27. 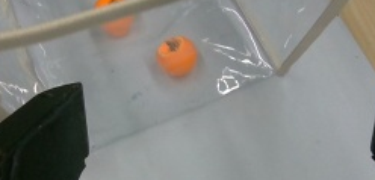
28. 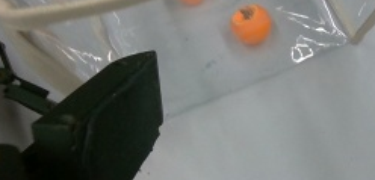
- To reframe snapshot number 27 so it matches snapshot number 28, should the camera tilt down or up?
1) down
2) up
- 1
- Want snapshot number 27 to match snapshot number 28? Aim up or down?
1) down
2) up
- 1
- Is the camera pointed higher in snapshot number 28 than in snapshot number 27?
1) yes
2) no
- 2
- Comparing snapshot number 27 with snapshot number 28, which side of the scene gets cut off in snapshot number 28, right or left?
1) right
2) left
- 1
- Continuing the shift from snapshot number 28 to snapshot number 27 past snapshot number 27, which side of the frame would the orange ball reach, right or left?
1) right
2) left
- 2
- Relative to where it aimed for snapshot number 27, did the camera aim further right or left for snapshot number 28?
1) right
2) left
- 2
